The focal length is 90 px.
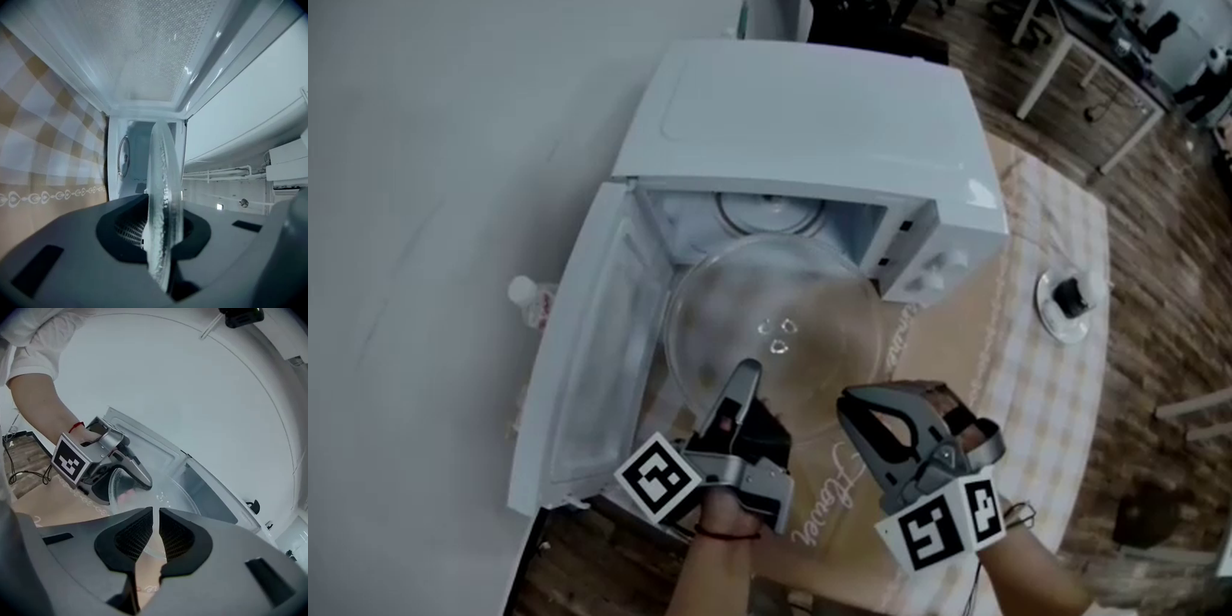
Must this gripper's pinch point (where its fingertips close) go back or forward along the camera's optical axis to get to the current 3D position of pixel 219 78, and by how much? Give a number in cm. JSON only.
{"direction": "back", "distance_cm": 2.7}

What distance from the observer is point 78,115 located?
0.447ft

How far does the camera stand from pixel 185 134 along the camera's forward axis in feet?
0.842

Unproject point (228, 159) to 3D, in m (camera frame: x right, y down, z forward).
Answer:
(2.196, 0.173, 2.271)

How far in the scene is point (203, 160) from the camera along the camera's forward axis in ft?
8.464

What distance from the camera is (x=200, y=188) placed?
12.893ft

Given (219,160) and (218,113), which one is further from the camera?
(219,160)

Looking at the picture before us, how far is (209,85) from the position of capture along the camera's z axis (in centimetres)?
10.2

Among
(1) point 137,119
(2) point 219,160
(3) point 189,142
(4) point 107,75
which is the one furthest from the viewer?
(2) point 219,160

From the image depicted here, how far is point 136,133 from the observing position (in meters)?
0.504

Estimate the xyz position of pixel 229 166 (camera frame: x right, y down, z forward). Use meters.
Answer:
(2.196, 0.380, 2.211)

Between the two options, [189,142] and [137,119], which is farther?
[189,142]

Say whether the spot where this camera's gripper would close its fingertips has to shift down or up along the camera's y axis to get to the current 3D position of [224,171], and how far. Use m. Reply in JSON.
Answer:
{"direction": "down", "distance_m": 0.385}

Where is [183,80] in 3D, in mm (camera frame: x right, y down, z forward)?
(45, -109, 110)

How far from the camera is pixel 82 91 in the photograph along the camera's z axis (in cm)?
11.5

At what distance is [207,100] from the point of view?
0.137 metres

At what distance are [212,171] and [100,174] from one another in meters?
2.869

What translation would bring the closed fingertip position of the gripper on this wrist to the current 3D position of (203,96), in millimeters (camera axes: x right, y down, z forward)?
(80, -150, 19)

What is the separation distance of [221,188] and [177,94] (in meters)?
3.767

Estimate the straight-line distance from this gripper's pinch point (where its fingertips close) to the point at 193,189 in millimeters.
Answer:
5184

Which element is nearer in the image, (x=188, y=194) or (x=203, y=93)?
(x=203, y=93)

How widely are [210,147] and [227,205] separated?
2.382 m

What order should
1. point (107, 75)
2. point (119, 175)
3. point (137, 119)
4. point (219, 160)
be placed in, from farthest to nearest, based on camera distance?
1. point (219, 160)
2. point (119, 175)
3. point (137, 119)
4. point (107, 75)

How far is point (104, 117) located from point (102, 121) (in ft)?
0.063

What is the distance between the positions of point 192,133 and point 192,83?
108.1 cm

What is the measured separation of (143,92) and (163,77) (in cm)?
5.1

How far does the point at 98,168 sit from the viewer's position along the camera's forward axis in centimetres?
23.2
